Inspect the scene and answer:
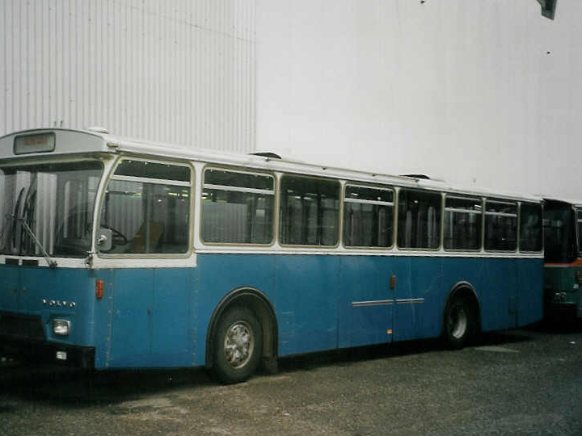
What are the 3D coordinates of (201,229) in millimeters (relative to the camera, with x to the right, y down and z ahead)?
(-974, 128, 8126)

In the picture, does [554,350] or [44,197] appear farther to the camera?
[554,350]

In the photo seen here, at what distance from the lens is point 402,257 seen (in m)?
11.0

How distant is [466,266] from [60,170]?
23.5 feet

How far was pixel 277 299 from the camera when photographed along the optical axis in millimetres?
9101

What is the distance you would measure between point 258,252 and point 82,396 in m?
2.55

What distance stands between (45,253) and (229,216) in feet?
6.88

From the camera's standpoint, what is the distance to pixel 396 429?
6817 mm

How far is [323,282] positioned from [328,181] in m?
1.32

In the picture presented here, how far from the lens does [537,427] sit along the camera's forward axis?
7.00 m

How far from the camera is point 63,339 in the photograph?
714 cm

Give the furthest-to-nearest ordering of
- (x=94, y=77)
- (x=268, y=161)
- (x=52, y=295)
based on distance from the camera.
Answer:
(x=94, y=77) > (x=268, y=161) > (x=52, y=295)

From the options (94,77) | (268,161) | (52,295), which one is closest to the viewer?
(52,295)

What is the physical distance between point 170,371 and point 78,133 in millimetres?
3559

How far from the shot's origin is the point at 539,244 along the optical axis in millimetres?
13930

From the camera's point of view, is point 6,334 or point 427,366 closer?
point 6,334

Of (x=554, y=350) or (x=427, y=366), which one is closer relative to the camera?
(x=427, y=366)

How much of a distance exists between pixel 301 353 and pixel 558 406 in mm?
3072

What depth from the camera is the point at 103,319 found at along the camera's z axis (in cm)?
713

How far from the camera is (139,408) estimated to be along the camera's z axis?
24.2 ft

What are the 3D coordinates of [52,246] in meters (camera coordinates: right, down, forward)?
(-2.36, 0.28, 7.35)

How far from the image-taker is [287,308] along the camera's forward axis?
923 centimetres

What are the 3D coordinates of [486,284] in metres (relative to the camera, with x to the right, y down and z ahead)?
(3.32, 1.13, 12.81)
